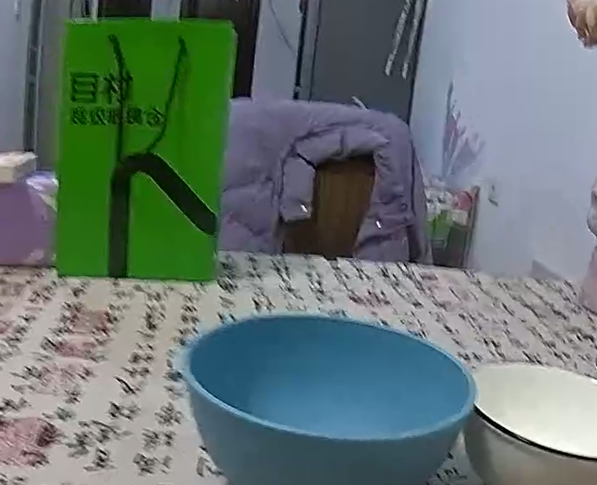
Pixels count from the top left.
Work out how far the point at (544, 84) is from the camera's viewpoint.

approx. 1.84 m

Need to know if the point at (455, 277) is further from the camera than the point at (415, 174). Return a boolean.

false

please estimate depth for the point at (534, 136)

approx. 1.89 m

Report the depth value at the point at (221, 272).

approx. 0.74 m

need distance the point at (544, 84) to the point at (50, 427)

approx. 1.80 m

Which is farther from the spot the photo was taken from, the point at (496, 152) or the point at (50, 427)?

the point at (496, 152)

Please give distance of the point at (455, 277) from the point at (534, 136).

approx. 1.22 m

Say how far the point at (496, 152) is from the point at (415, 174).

approx. 0.83 m

